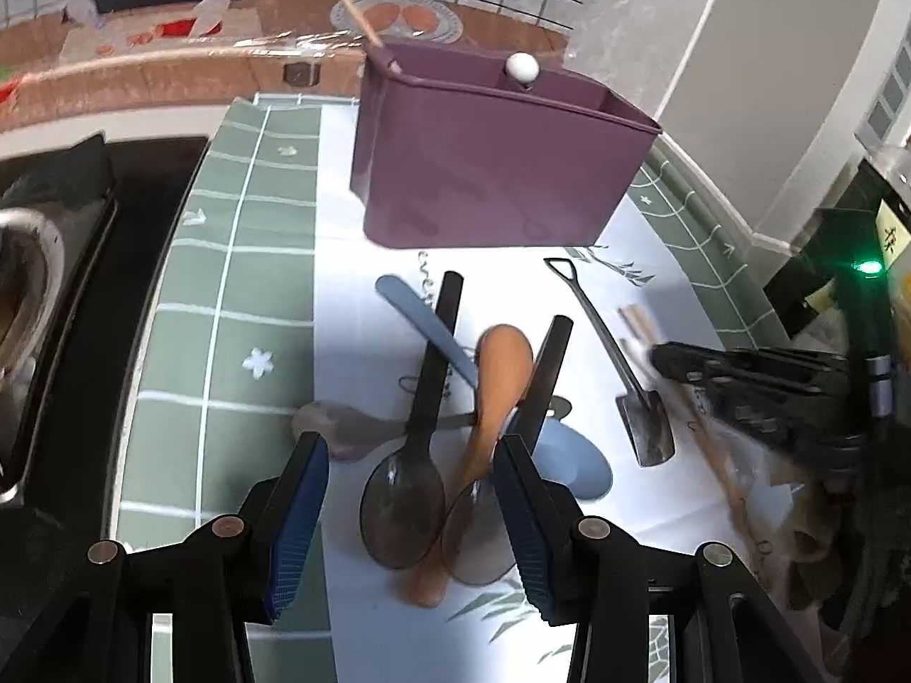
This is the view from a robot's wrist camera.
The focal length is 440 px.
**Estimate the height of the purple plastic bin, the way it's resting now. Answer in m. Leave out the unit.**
0.106

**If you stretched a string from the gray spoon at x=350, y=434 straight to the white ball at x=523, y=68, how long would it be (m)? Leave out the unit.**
0.237

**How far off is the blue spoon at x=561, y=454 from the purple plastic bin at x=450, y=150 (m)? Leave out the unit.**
0.160

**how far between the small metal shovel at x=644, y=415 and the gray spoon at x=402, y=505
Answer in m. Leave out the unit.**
0.148

